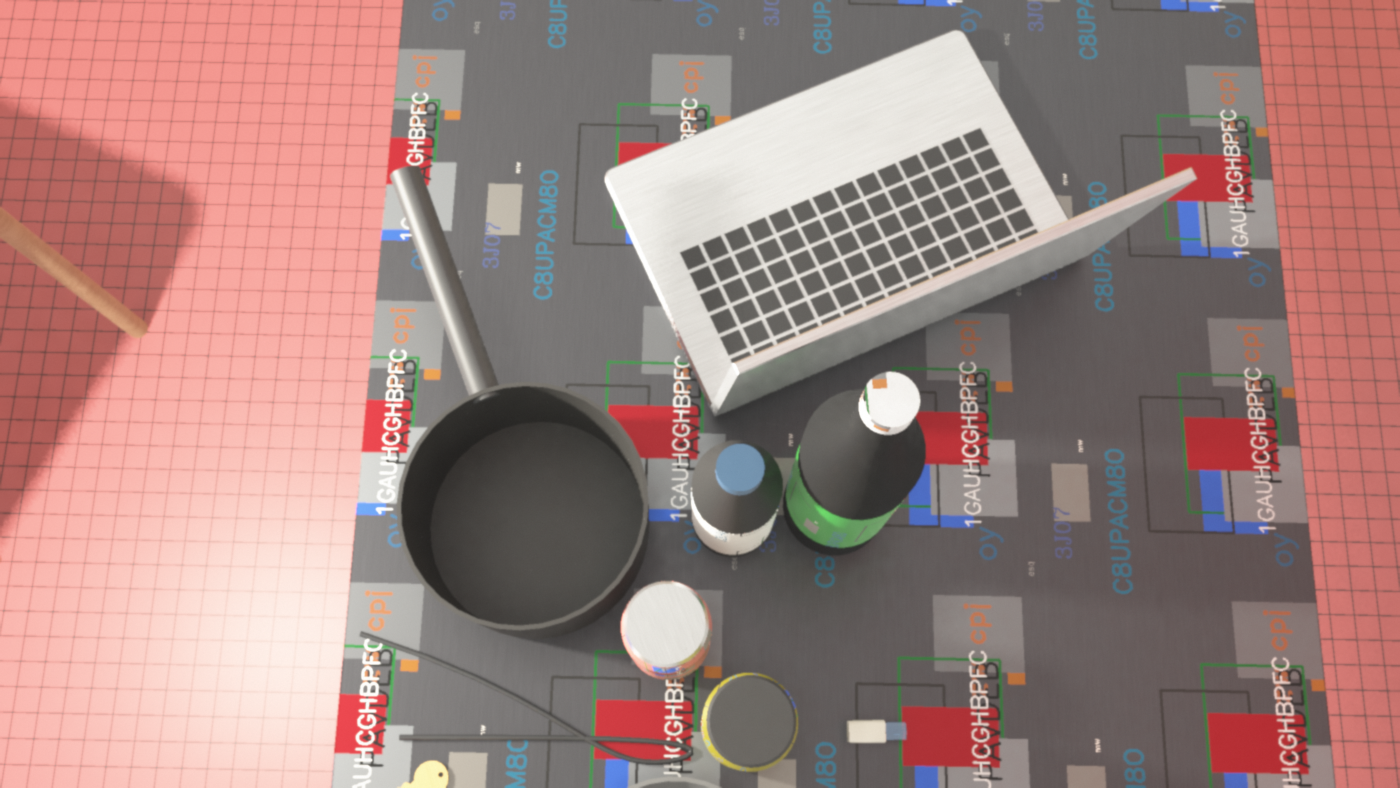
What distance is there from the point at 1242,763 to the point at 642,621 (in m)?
0.446

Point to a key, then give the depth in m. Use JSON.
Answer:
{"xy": [429, 776], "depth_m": 0.931}

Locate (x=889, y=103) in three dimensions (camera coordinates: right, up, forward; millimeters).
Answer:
(153, 234, 1063)

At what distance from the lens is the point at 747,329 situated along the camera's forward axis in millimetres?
1010

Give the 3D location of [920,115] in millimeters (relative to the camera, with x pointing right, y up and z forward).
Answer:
(177, 224, 1060)

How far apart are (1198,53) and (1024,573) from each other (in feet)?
1.518

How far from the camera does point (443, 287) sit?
36.07 inches

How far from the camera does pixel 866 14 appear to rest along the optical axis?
3.601ft

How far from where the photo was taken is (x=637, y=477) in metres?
0.953

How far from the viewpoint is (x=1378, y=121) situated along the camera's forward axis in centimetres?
204.0

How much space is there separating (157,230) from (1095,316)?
148.6cm

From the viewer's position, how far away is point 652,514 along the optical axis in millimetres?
984

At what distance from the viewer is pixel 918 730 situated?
0.944 metres

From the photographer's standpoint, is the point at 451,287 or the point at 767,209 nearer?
the point at 451,287

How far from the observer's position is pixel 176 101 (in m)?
2.040

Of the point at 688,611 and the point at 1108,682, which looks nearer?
the point at 688,611

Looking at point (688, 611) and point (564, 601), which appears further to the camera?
point (564, 601)

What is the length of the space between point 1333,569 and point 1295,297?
0.405 meters
